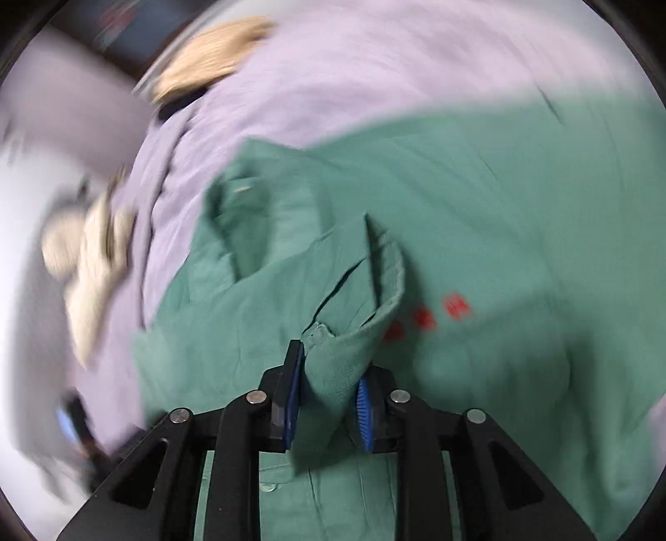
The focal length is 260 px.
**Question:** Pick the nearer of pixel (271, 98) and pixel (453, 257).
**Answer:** Going with pixel (453, 257).

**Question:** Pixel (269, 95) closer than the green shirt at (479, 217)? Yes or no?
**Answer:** no

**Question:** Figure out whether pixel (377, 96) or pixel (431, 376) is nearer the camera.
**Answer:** Looks like pixel (431, 376).

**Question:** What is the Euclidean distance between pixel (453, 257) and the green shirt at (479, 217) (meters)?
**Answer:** I'd say 0.026 m.

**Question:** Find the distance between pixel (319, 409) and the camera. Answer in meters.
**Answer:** Close to 0.101 m.

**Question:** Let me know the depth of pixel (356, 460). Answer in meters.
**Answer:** Close to 0.118 m.

